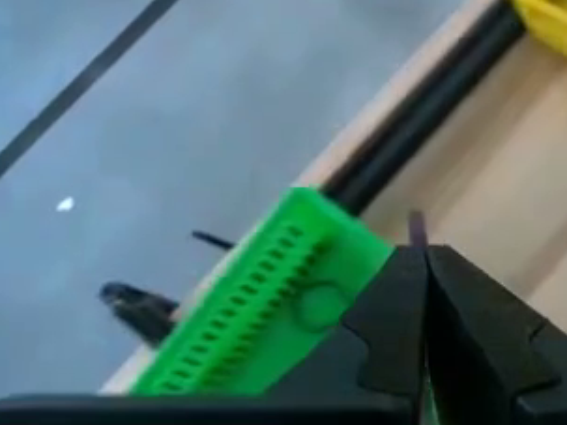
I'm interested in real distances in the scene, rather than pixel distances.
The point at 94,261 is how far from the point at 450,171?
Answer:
133.2 cm
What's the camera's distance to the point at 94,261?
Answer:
153.0 cm
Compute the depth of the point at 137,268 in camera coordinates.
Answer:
147.2 cm
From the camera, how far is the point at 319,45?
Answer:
146.4 cm
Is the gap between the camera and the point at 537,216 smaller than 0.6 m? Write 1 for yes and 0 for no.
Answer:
1
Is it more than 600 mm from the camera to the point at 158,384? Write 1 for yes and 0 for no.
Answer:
0
